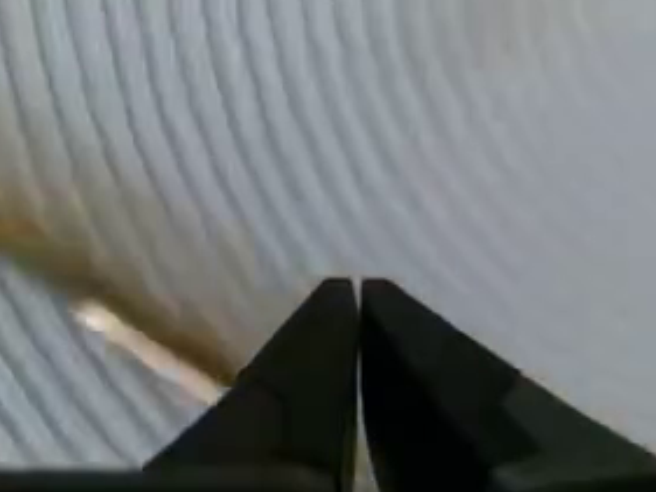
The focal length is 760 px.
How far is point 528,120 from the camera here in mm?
137

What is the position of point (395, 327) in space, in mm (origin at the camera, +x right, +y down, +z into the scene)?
(8, 9, 87)

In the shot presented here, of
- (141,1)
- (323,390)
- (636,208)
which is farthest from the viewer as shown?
(636,208)

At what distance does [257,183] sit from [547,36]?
5.8 cm

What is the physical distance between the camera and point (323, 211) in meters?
0.130

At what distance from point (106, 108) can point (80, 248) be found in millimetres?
23

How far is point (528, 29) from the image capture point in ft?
0.441

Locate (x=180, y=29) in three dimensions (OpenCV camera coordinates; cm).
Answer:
(-2.4, -3.6, 12.1)

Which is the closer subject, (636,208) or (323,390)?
(323,390)

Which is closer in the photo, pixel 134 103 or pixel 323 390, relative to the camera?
pixel 323 390

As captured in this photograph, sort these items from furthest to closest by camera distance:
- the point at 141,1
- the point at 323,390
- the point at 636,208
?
the point at 636,208, the point at 141,1, the point at 323,390

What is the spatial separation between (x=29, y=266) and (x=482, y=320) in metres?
0.079

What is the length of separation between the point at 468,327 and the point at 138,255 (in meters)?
0.060

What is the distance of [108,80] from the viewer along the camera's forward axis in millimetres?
120

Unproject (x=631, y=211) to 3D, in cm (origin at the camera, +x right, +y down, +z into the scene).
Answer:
(5.6, -0.7, 14.3)

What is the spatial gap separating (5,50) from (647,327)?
0.409 feet

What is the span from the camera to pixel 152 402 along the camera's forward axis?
0.129 m

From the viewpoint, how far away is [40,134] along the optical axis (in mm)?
119

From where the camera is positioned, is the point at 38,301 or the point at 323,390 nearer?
the point at 323,390

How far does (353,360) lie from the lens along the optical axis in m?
0.080

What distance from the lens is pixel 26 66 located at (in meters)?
0.117

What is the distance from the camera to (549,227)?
140 millimetres

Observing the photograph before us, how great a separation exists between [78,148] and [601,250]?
95 millimetres
